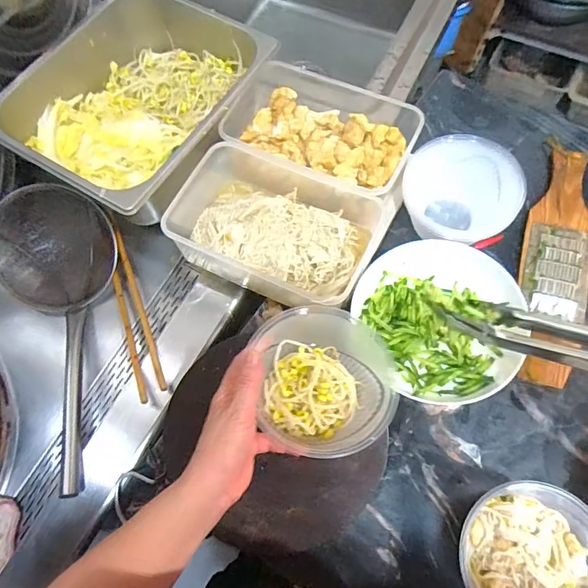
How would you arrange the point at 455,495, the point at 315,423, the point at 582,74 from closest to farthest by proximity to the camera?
the point at 315,423 < the point at 455,495 < the point at 582,74

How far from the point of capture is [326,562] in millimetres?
444

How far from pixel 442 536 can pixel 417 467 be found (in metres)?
0.077

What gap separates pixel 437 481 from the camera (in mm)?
482

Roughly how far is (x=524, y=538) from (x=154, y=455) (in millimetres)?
425

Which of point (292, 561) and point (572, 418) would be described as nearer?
point (292, 561)

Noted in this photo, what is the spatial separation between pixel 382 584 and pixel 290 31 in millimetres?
1228

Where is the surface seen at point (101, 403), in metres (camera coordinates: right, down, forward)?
(-0.267, 0.153, 0.583)

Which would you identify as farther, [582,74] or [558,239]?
[582,74]

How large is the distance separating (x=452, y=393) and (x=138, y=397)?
38.6cm

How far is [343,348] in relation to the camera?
47.9 centimetres

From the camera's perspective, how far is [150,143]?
0.619m

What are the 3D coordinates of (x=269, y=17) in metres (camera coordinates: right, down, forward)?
(-0.060, -0.689, 1.138)

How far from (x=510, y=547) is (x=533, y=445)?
0.130 m

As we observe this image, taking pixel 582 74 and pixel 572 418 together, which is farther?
pixel 582 74

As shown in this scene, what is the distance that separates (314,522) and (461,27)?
63.87 inches

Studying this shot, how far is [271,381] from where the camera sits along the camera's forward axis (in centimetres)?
43.6

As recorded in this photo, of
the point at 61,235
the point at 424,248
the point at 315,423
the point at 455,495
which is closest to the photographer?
the point at 315,423

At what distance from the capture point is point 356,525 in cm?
46.0

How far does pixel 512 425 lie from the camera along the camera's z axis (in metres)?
0.504

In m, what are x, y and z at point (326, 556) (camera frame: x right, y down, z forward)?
(0.036, 0.288, 0.445)

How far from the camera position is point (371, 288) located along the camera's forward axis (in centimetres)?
55.5

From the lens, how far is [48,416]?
1.905 ft
